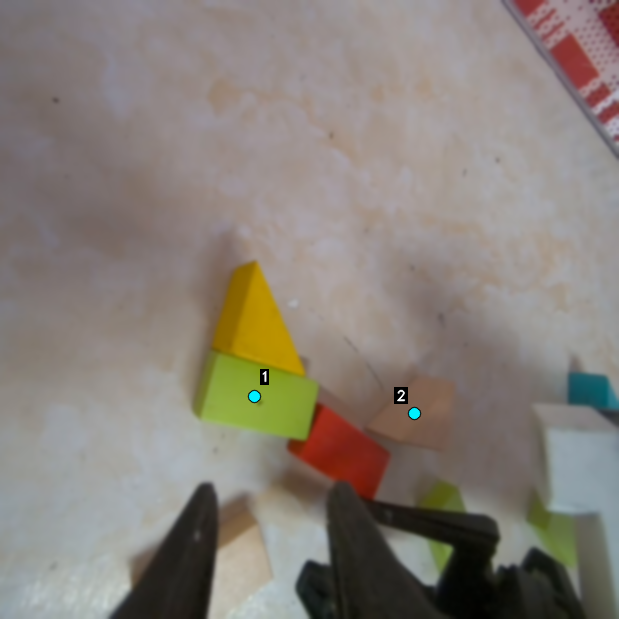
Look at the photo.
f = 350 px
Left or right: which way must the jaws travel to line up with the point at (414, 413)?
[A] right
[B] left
A
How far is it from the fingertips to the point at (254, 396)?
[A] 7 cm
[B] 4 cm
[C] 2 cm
A
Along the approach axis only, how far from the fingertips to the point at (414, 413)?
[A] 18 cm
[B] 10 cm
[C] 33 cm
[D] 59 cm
B
